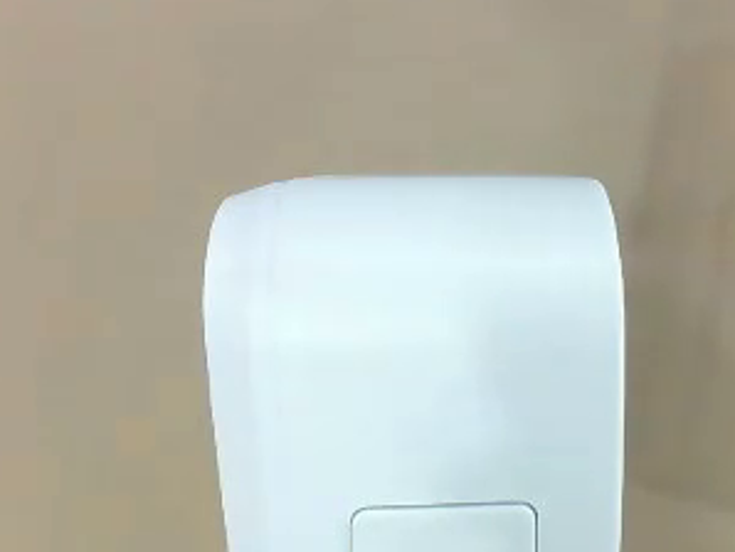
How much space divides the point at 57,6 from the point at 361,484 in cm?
43.4

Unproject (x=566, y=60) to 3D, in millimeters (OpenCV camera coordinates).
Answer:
(98, -110, 438)

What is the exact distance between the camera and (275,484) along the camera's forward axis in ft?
0.297

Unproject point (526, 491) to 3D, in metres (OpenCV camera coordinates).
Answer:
(0.016, 0.022, 0.088)

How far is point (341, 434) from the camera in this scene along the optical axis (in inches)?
3.49

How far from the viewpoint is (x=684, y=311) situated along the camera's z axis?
432mm

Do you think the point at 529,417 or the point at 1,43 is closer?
the point at 529,417

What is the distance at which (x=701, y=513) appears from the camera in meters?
0.429

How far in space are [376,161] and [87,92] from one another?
156 mm

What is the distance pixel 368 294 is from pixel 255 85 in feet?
1.236

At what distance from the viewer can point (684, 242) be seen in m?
0.433

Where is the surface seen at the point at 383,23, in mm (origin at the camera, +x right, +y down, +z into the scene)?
(7, -128, 444)

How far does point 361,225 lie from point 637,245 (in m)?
0.369

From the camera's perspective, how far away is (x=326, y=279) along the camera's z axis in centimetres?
8.8

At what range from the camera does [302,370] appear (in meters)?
0.088

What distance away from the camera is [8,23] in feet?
1.492

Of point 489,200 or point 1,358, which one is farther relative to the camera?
point 1,358

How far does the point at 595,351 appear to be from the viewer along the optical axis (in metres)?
0.086

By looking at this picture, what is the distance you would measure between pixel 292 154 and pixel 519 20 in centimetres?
13.2

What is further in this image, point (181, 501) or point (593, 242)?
point (181, 501)

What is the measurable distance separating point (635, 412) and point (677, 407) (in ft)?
0.073
